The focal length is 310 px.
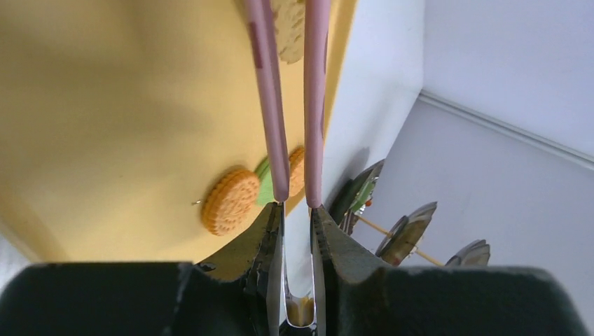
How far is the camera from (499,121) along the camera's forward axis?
2.672ft

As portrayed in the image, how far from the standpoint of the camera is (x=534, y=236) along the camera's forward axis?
802 mm

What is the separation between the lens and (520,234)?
32.03 inches

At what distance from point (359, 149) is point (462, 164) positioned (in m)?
0.499

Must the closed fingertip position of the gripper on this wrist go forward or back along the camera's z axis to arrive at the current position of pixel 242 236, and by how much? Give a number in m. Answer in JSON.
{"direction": "back", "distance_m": 0.052}

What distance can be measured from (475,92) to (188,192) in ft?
2.439

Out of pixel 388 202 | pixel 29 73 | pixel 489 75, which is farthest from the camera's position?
pixel 388 202

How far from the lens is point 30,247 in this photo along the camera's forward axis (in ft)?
0.346

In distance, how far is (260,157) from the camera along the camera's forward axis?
0.226m

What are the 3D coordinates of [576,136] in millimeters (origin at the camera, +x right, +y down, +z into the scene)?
(632, -78, 690)

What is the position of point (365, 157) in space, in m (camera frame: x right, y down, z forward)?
(0.125, -0.027, 0.597)

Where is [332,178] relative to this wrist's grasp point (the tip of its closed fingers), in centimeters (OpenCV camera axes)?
(4.8, -0.6, 31.2)

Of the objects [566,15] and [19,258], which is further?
[566,15]

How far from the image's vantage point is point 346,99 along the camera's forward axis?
0.348 meters

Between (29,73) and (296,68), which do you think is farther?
(296,68)

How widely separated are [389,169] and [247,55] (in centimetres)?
82.0

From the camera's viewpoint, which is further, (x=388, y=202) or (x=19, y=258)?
(x=388, y=202)

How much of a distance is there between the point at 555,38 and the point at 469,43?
131 mm

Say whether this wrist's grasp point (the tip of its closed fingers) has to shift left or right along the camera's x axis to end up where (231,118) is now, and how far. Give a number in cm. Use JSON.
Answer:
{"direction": "left", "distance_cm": 3.9}

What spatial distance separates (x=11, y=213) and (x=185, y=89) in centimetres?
7.7

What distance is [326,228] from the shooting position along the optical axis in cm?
10.4

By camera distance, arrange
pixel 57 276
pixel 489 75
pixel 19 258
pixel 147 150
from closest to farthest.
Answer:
pixel 57 276 < pixel 19 258 < pixel 147 150 < pixel 489 75

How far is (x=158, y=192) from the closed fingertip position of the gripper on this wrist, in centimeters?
7.0

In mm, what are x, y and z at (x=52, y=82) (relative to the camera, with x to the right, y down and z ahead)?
(-76, -27, 91)

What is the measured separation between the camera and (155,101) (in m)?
0.127

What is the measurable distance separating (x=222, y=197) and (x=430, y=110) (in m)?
0.856

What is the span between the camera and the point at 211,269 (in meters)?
0.069
